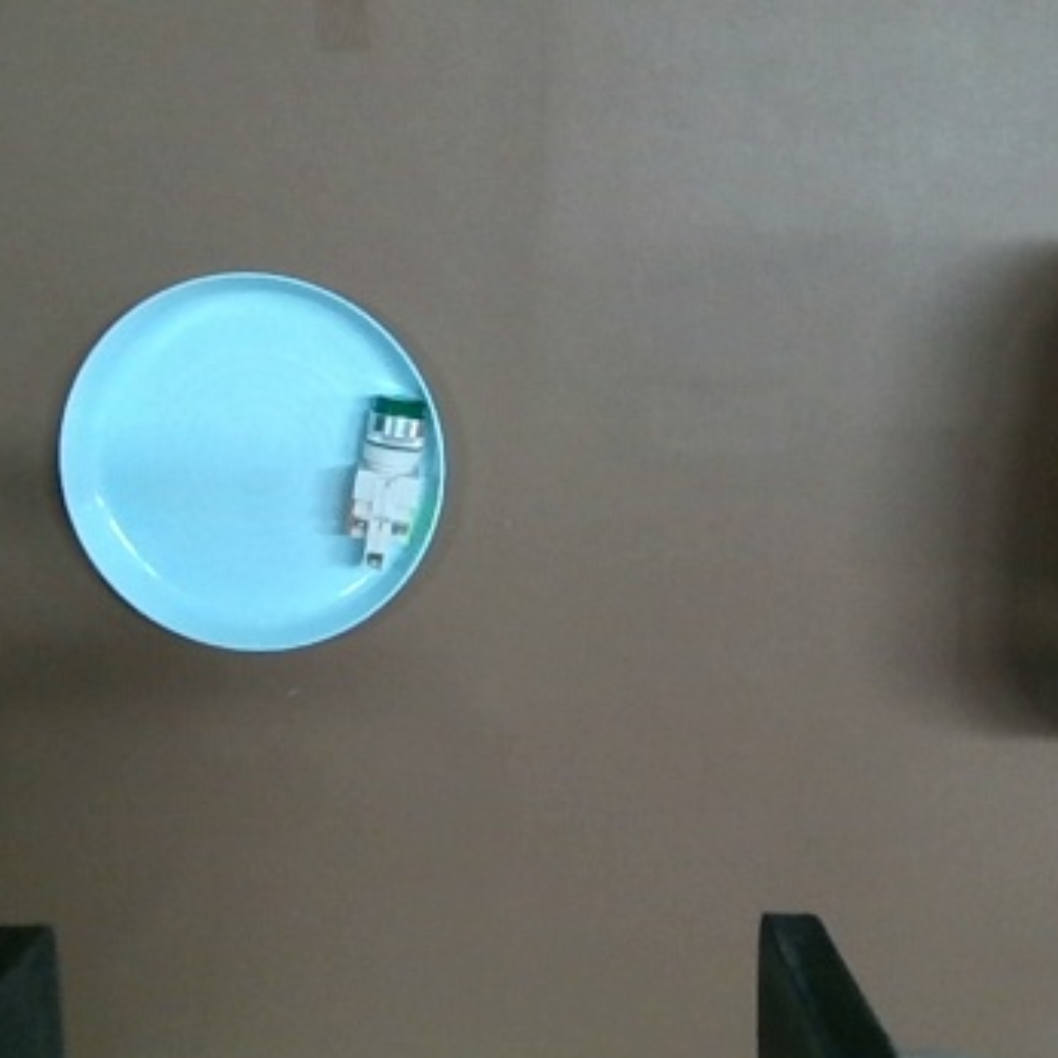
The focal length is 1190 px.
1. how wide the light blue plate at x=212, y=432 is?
186 millimetres
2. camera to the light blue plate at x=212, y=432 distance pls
582 millimetres
